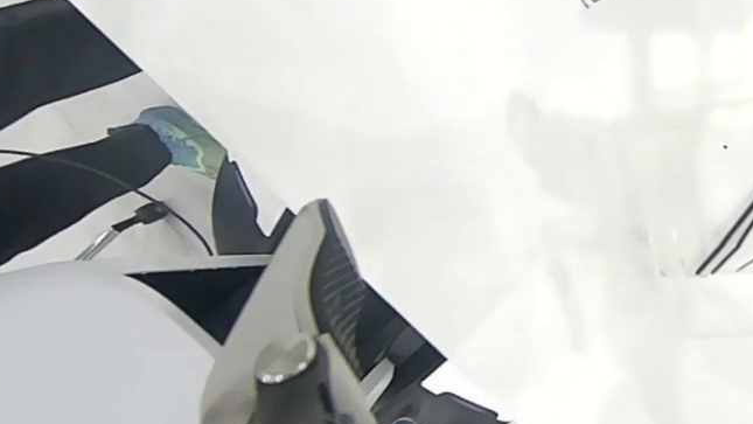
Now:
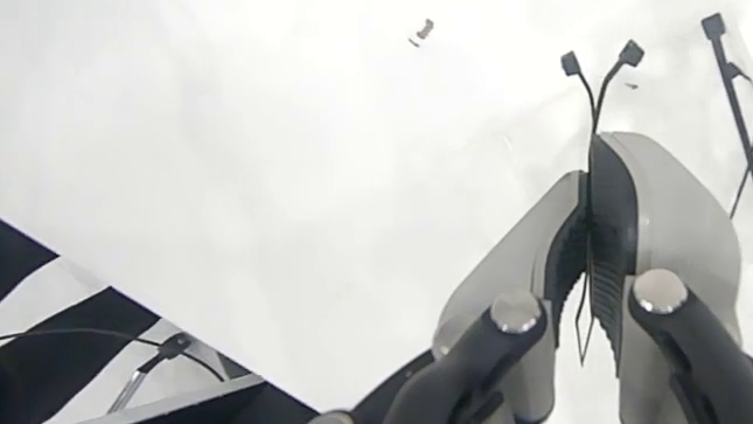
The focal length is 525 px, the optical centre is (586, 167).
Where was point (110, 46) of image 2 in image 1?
out of view
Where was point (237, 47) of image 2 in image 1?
out of view
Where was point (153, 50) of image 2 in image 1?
out of view
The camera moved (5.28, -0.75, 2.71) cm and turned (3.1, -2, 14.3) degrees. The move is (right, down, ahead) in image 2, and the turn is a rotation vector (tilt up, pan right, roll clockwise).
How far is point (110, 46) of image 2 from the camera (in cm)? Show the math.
In image 1: out of view, so can't triangulate
Depth by eye ≈ 21.5 cm
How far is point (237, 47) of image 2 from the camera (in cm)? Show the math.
In image 1: out of view, so can't triangulate
Depth by eye ≈ 20.1 cm
